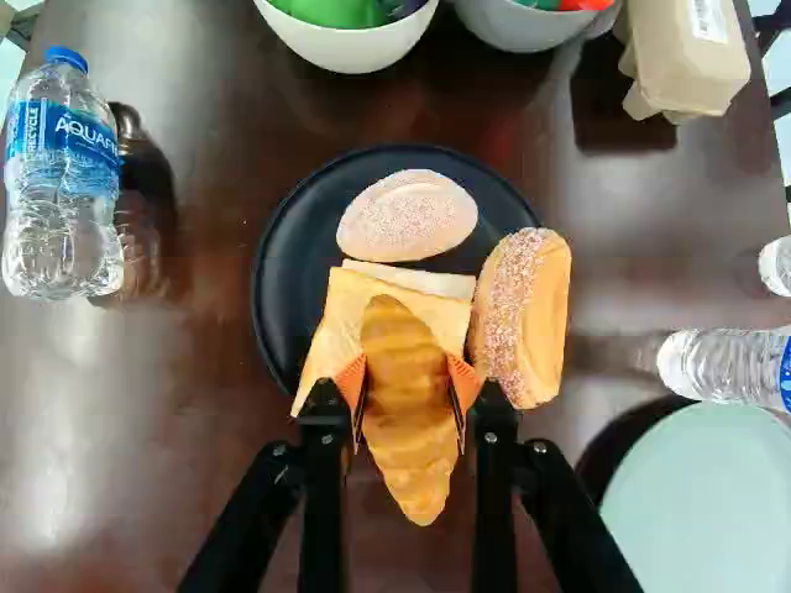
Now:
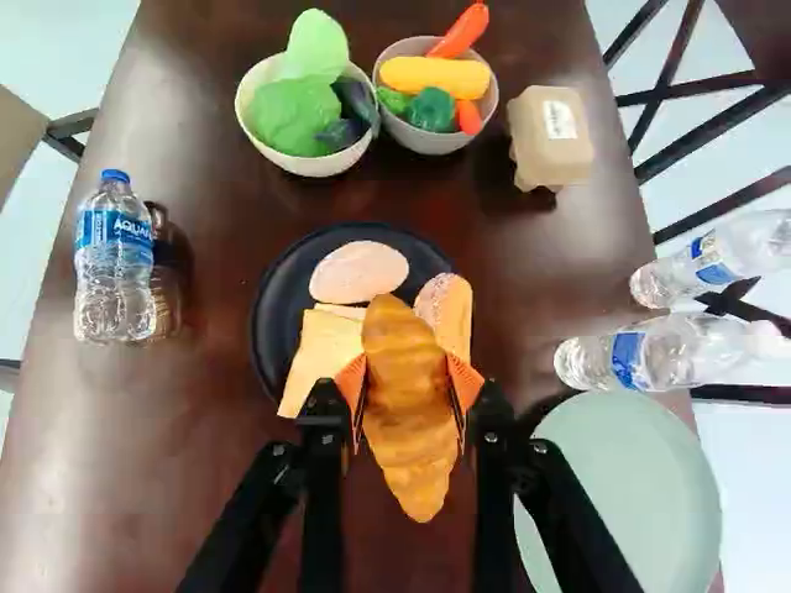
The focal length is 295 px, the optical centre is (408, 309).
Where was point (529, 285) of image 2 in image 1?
[633, 252]
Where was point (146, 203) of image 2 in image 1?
[111, 103]
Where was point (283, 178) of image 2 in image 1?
[301, 73]
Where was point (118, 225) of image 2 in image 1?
[62, 126]
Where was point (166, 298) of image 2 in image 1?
[137, 239]
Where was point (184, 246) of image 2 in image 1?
[163, 168]
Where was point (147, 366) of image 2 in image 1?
[117, 331]
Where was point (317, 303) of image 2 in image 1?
[346, 259]
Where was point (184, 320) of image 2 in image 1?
[164, 272]
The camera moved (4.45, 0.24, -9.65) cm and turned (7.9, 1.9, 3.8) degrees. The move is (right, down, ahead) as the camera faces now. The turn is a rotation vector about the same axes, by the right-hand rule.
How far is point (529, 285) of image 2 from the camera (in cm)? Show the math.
In image 1: (633, 252)
Lens distortion: small
Corrected for the turn = (633, 252) rotated by (-7.9, -1.9, -3.8) degrees = (611, 280)
Parallax in x = 611 - 529 = 82 px
Pixels from centre = 611 - 408 = 203 px
Depth = (focal length × move right - pixels from centre × move ahead) / parallax = (295 × 4.45 - 203 × (-9.65)) / 82 = (1312.75 - (-1958.95)) / 82 = 3271.7 / 82 = 39.9 cm
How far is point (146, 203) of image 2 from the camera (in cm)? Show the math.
In image 1: (111, 103)
Lens distortion: too large to triangulate
Estimated depth ≈ 35.6 cm
